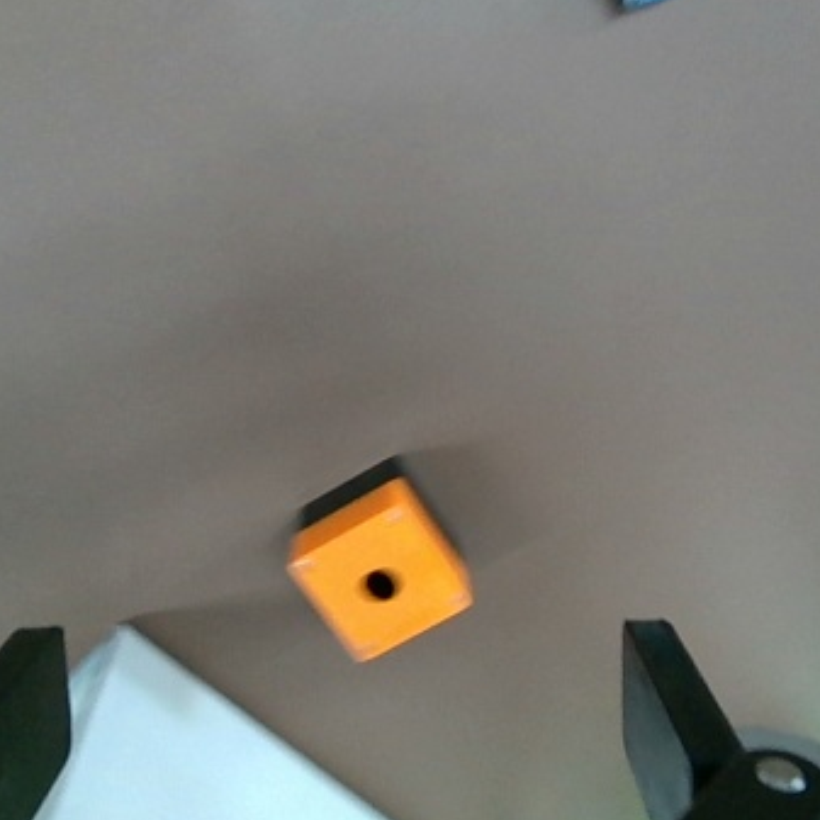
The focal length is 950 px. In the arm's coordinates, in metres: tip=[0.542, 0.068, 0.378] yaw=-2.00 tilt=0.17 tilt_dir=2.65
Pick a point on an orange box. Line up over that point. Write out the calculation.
Orange box: at (371, 560)
Going straight down, the gripper lands at: (387, 216)
Offset right in the picture ≈ -0.010 m
Offset up in the picture ≈ -0.182 m
Picture right, in the arm's axes = (cos(yaw), sin(yaw)) = (cos(-2.00), sin(-2.00)) = (-0.416, -0.909)
Picture up, in the arm's axes = (-sin(yaw), cos(yaw)) = (0.909, -0.416)
Move = offset right × picture right + offset up × picture up = -0.010 × (-0.416, -0.909) + (-0.182) × (0.909, -0.416) = (-0.161, 0.085) m
New position = tip + move = (0.542, 0.068) + (-0.161, 0.085) = (0.381, 0.153) m
Length of the move = √((-0.161)² + 0.085²) = 0.182 m
Lined up to begin with (within 0.02 m)? 0.182 ≥ 0.02, so no
